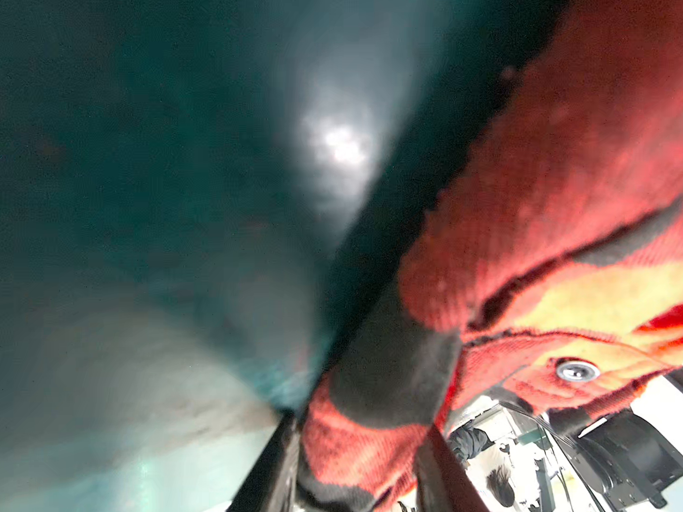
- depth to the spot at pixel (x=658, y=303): 2.7 inches
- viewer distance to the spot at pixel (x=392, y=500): 3.8 inches
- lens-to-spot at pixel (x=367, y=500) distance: 3.5 inches
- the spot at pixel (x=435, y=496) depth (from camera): 2.8 inches
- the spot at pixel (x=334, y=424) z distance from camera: 2.9 inches
